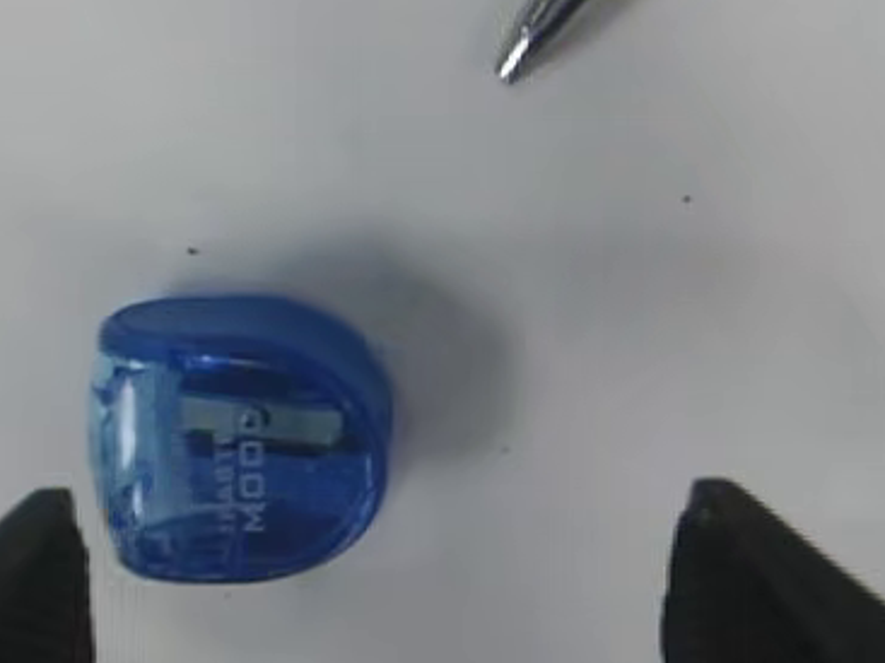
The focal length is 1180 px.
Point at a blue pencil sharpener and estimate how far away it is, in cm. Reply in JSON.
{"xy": [242, 411], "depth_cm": 15.1}
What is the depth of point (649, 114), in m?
0.154
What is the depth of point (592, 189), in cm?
15.7
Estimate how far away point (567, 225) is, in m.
0.159
